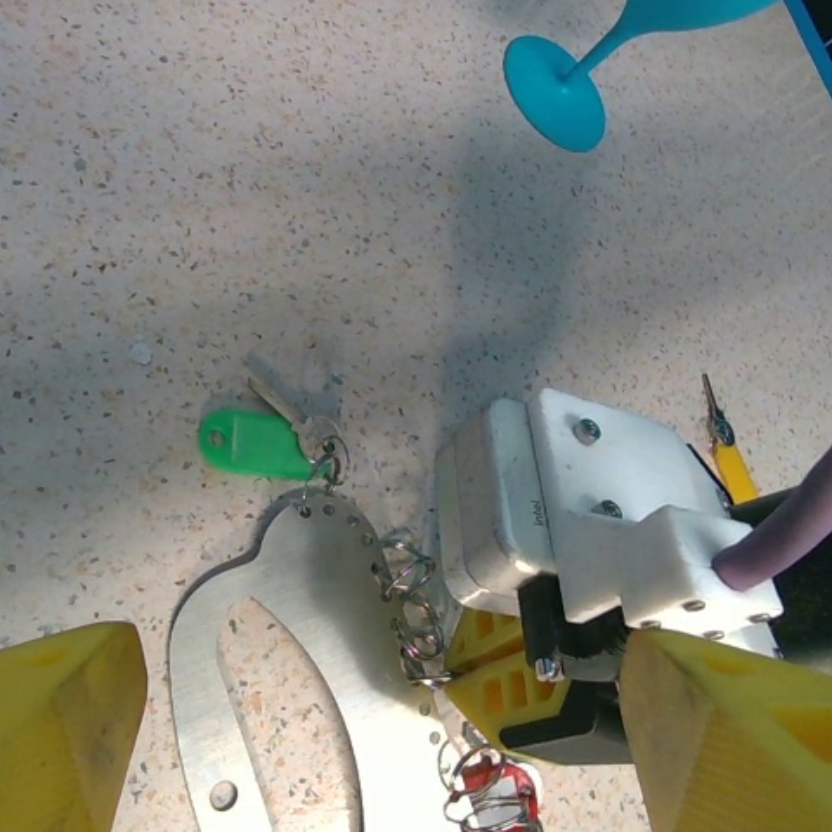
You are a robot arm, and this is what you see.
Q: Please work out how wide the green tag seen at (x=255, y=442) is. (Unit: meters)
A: To grasp the green tag seen at (x=255, y=442), the gripper must open about 0.02 meters.
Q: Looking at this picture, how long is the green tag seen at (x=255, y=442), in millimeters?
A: The actual length of the green tag seen at (x=255, y=442) is close to 36 millimeters.
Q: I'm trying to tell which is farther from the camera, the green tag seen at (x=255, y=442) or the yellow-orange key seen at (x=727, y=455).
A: Ranking the green tag seen at (x=255, y=442) and the yellow-orange key seen at (x=727, y=455) by depth, the farther comes out as the yellow-orange key.
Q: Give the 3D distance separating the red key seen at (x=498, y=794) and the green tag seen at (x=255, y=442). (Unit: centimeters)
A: The distance of the red key seen at (x=498, y=794) from the green tag seen at (x=255, y=442) is about 15 centimeters.
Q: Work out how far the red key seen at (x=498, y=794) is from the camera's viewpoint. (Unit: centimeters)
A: In this image, the depth of the red key seen at (x=498, y=794) is roughly 24 centimeters.
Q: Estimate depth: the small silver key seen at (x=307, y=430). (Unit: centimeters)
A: In this image, the depth of the small silver key seen at (x=307, y=430) is roughly 25 centimeters.
